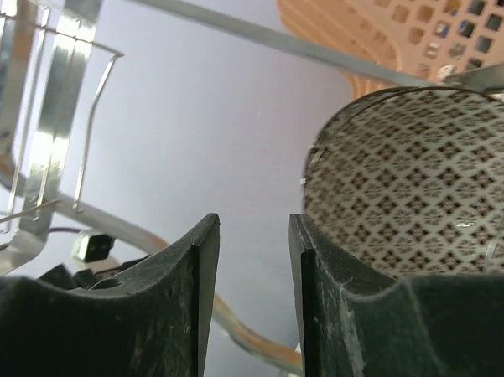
finger-to-metal dish rack at 25,14 gap: 0.262 metres
